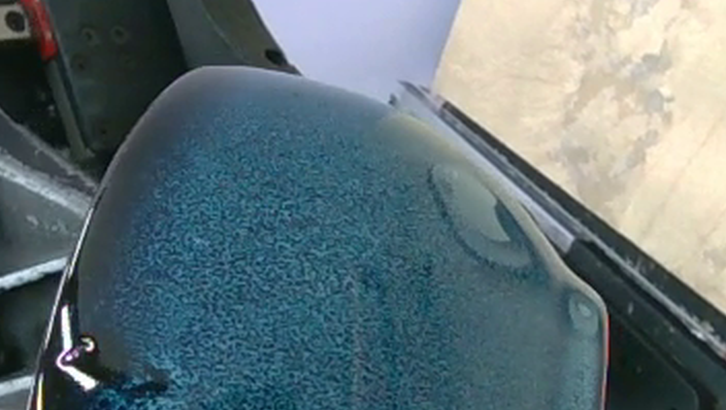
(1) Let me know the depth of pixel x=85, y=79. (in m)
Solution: approximately 0.241 m
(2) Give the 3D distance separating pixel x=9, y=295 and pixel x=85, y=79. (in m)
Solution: approximately 0.069 m
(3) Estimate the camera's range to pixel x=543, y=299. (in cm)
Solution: approximately 12.0 cm
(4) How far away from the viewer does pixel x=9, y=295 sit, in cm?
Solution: approximately 19.7 cm
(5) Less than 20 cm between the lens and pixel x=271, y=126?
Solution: yes
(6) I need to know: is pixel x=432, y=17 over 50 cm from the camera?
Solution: yes
